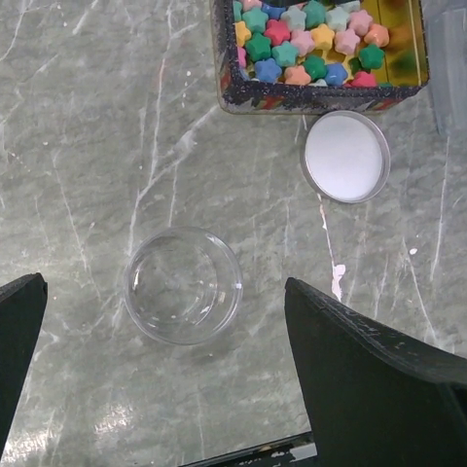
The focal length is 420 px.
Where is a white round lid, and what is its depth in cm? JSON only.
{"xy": [345, 150], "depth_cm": 38.4}
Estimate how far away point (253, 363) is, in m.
0.35
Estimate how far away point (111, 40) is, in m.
0.36
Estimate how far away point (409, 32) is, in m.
0.36
